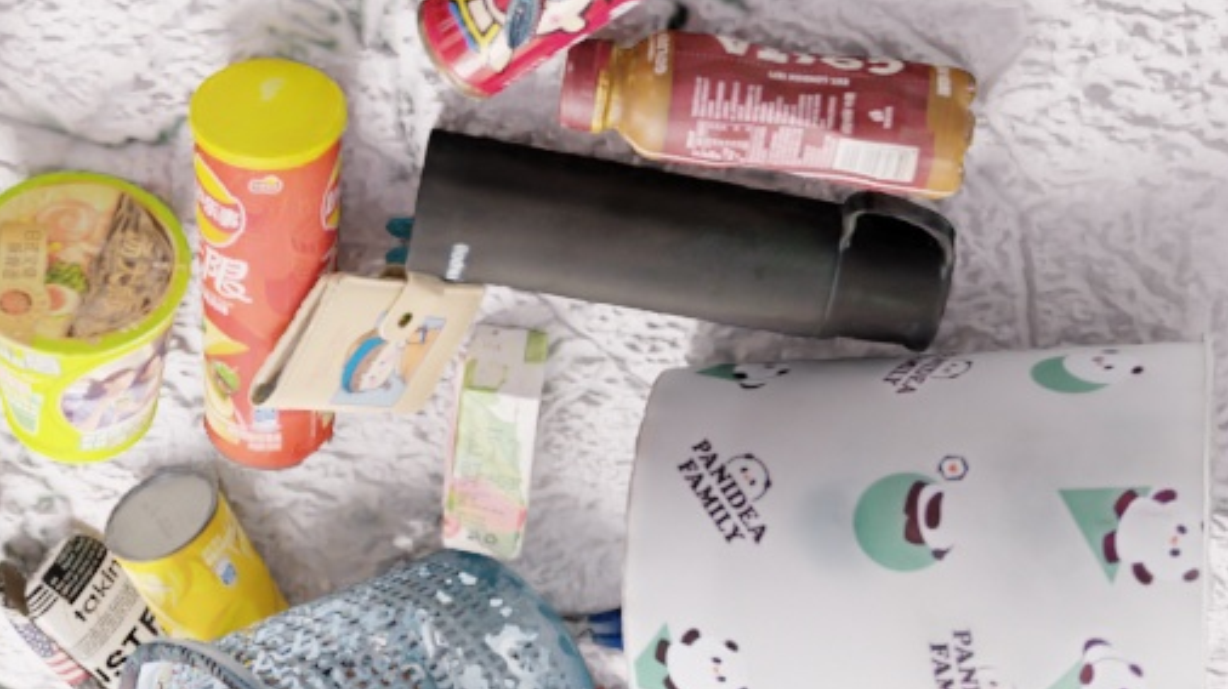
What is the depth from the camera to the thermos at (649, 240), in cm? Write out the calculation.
Edges: (414, 202), (953, 281)
Real size across the line of sight ≈ 24.8 cm
Size in pixels = √((953 - 414)² + (281 - 202)²) = 545 px
Focal length ≈ 2230 px
Distance = focal length · real size / size in pixels = 2230 · 24.8 / 545 = 101.5 cm
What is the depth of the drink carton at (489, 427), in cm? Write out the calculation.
Edges: (506, 325), (478, 553)
Real size across the line of sight ≈ 11.8 cm
Size in pixels = √((506 - 478)² + (553 - 325)²) = 230 px
Distance = focal length · real size / size in pixels = 2230 · 11.8 / 230 = 114.4 cm
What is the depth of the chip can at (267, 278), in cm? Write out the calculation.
Edges: (267, 57), (267, 470)
Real size across the line of sight ≈ 19.9 cm
Size in pixels = 470 - 57 = 413 px
Distance = focal length · real size / size in pixels = 2230 · 19.9 / 413 = 107.5 cm
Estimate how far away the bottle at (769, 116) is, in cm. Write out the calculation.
Edges: (563, 82), (972, 137)
Real size across the line of sight ≈ 17.9 cm
Size in pixels = √((972 - 563)² + (137 - 82)²) = 413 px
Distance = focal length · real size / size in pixels = 2230 · 17.9 / 413 = 96.7 cm
